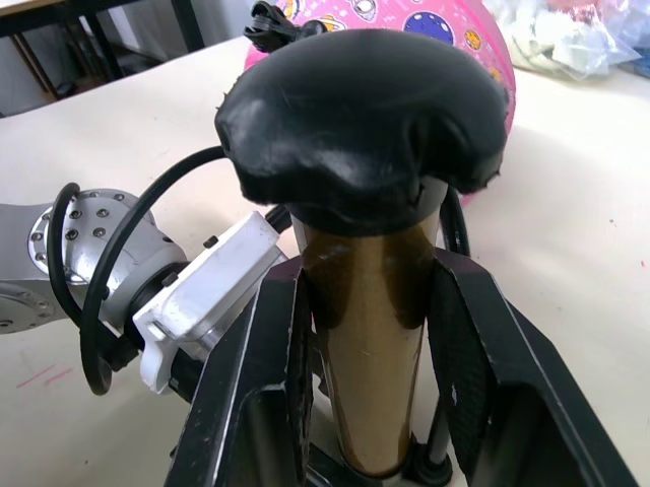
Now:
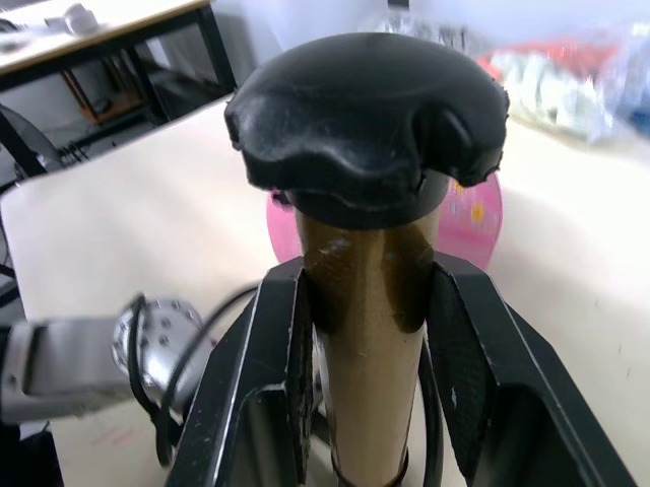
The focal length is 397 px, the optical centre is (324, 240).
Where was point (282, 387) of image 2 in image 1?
on the gripper
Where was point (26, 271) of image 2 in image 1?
out of view
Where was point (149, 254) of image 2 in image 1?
[103, 189]
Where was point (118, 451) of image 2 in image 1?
[50, 393]
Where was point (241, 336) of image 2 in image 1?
on the gripper
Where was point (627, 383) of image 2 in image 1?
out of view
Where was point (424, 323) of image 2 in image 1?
on the gripper
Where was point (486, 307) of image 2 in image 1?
on the gripper
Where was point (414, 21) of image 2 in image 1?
out of view
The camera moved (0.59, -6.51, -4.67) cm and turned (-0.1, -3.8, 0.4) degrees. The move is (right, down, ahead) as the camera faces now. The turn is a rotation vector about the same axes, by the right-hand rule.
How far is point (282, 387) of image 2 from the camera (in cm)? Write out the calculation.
Same point in image 1: it moves with the camera, so can't triangulate
Estimated depth ≈ 5.8 cm
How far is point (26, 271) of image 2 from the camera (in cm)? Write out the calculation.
Same point in image 1: out of view, so can't triangulate
Estimated depth ≈ 46.7 cm
